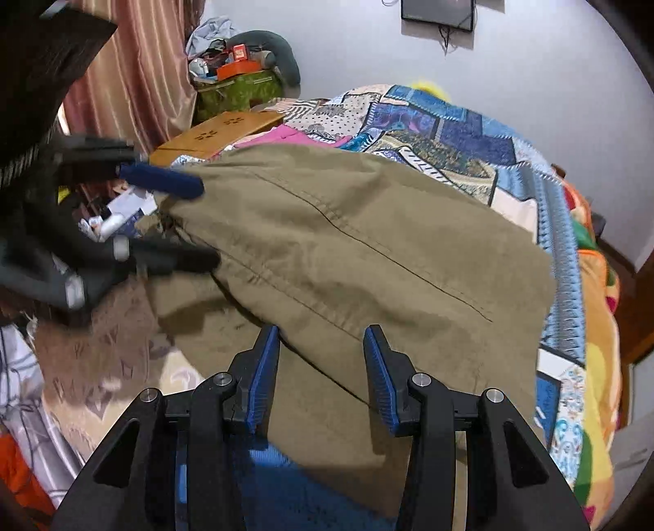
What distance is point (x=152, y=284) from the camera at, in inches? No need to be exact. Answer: about 5 inches
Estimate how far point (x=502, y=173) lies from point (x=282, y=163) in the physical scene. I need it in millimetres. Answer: about 427 millimetres
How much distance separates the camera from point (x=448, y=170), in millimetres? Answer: about 325 millimetres
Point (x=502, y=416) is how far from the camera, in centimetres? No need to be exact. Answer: about 5 centimetres
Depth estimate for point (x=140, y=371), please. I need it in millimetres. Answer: about 93 millimetres
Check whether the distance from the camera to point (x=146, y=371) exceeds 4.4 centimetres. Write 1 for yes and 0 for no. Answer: 1
